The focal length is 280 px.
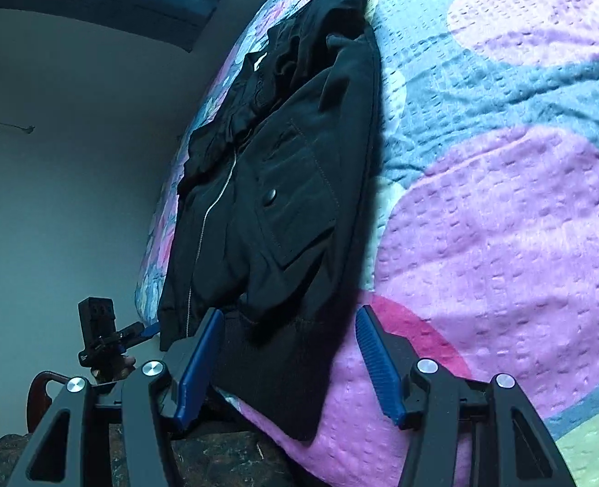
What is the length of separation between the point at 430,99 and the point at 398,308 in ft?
0.35

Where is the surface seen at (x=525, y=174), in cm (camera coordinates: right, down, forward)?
(8.4, -2.6, 7.7)

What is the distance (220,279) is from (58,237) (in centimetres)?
123.2

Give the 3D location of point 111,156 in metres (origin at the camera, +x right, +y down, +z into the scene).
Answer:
(-0.901, -0.420, 1.080)

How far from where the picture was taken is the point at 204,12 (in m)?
0.64

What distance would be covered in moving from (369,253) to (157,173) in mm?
1372

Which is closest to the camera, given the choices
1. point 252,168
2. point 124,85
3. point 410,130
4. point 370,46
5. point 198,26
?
point 410,130

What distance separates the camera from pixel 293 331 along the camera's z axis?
15.6 centimetres

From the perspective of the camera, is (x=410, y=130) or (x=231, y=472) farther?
(x=231, y=472)

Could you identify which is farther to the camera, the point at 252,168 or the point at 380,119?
the point at 252,168

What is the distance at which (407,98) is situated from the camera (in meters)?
0.14

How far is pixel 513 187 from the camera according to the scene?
81mm

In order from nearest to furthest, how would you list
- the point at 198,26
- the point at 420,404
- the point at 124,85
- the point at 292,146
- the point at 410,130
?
the point at 420,404 < the point at 410,130 < the point at 292,146 < the point at 198,26 < the point at 124,85

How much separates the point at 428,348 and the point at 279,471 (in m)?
0.18

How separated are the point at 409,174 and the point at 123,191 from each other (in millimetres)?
1352

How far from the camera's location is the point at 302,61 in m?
0.24

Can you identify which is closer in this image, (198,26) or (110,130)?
(198,26)

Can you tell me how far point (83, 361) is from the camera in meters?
0.32

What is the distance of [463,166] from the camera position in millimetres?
103

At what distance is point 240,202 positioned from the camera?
250mm

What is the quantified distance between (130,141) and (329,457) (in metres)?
1.47

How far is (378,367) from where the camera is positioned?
8.6 centimetres

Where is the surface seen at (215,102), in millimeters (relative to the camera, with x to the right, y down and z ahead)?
(-231, -390, 682)
